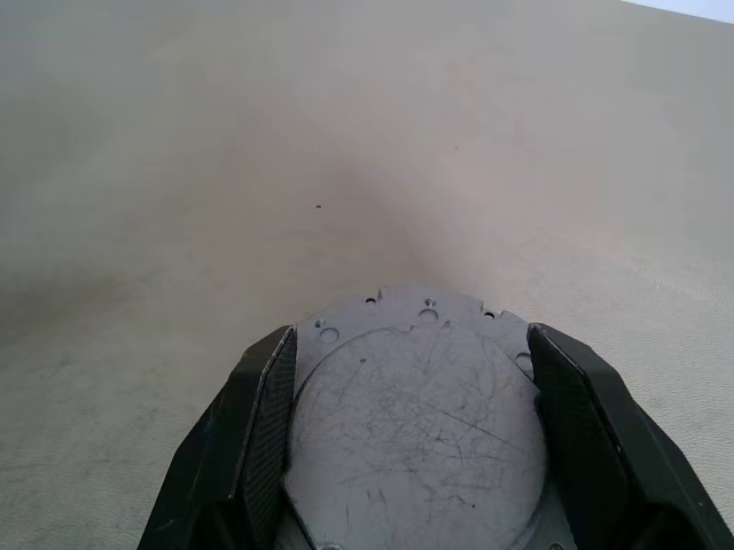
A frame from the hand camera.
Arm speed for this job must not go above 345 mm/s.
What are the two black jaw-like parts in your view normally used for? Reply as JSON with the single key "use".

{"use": "gripping and holding objects"}

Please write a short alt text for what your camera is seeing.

A scratched, round, grey metal disc between two black gripper jaws, above a plain pale surface.

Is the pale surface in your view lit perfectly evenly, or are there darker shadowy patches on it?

There are soft, darker shadowy patches on the pale surface.

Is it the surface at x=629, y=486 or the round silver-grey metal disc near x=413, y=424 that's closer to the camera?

The surface at x=629, y=486.

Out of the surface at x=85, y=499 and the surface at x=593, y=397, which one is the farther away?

The surface at x=85, y=499.

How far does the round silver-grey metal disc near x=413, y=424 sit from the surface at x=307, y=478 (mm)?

22 mm.

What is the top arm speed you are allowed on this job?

The top arm speed allowed is 345 mm/s.

